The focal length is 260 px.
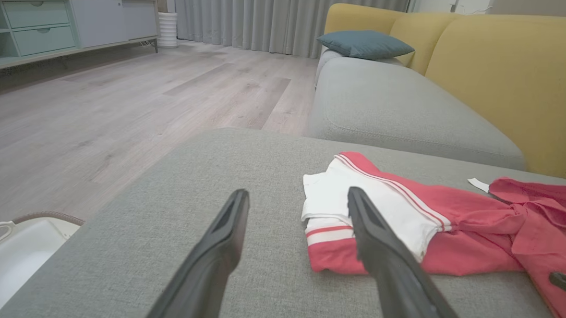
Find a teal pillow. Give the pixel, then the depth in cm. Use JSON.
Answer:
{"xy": [365, 44], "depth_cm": 157.4}

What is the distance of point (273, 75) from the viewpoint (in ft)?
8.07

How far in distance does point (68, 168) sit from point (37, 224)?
48.9 centimetres

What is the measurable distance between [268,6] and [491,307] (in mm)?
3845

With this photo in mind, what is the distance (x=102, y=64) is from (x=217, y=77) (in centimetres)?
97.1

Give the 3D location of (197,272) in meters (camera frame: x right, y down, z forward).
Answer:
(-0.022, 0.030, 0.066)

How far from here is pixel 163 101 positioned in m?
1.58

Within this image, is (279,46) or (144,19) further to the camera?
(279,46)

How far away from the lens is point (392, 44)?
1613 millimetres

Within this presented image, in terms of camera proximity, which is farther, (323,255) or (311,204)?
(311,204)

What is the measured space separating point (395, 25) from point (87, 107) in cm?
246.3

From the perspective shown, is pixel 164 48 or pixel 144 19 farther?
pixel 164 48

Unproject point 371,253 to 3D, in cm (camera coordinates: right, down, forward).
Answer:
(2.8, 3.0, 7.7)

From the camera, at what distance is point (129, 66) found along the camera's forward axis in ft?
7.26

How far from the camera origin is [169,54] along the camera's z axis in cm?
280.6

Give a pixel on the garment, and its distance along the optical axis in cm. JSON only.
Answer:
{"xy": [432, 225], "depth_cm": 23.2}

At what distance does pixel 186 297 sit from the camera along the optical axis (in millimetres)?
59

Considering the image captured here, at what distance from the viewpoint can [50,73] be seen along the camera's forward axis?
1856 millimetres

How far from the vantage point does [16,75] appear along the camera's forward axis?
1.76m
